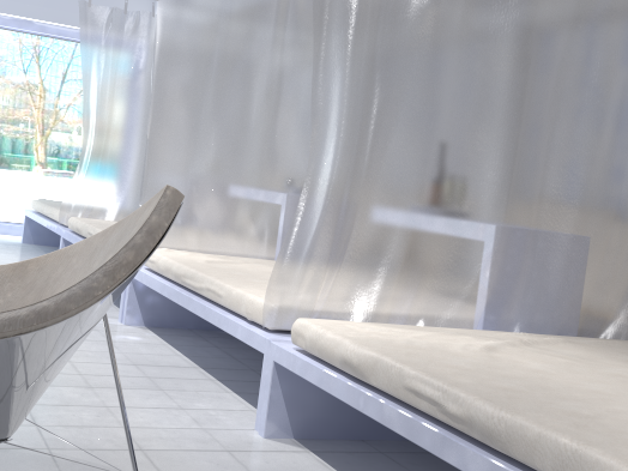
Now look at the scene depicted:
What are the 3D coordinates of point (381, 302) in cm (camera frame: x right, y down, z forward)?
(22, 22, 348)

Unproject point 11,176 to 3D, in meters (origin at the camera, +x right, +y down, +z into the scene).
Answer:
(-3.23, -0.63, 11.79)

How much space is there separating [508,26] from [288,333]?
128cm

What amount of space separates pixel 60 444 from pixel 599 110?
2.13m

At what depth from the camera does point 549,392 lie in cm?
239

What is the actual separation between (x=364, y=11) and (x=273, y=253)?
247cm

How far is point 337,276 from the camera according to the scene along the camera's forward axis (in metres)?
3.48

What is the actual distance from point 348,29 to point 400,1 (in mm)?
230

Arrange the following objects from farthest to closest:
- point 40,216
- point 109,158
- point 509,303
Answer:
point 40,216, point 109,158, point 509,303

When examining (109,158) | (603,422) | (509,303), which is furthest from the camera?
(109,158)

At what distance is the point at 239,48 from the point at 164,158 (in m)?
0.69

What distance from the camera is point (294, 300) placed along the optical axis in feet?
11.2

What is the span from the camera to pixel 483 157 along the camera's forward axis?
3616mm

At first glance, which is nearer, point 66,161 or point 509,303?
point 509,303

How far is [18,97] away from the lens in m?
11.7

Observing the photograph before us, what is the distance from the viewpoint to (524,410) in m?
2.14

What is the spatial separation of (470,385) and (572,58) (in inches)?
70.4

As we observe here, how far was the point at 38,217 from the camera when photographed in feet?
28.5

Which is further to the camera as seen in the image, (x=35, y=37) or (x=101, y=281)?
(x=35, y=37)

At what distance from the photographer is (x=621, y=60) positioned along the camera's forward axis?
376cm

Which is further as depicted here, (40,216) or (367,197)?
(40,216)

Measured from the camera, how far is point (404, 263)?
3.51 metres

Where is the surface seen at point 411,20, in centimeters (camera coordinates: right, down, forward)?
(32, -70, 346)
